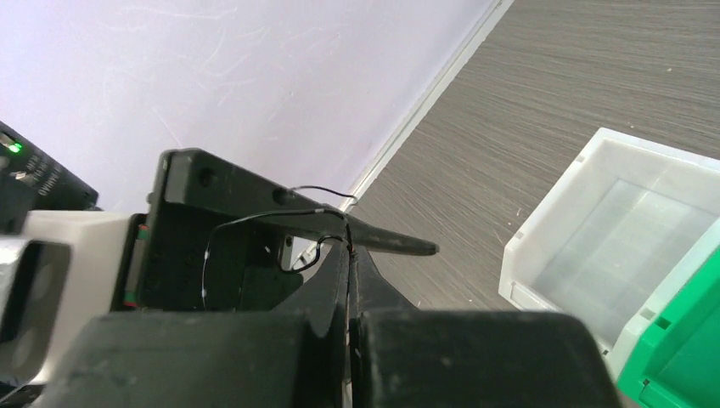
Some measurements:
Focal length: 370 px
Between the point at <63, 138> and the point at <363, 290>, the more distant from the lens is the point at <63, 138>.
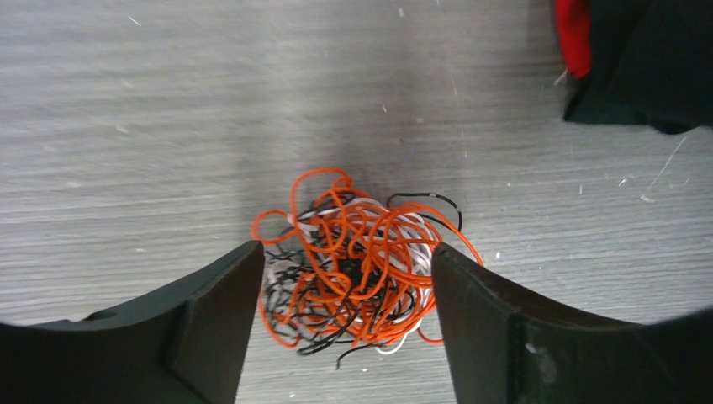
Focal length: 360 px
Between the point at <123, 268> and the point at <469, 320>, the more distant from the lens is the point at <123, 268>.
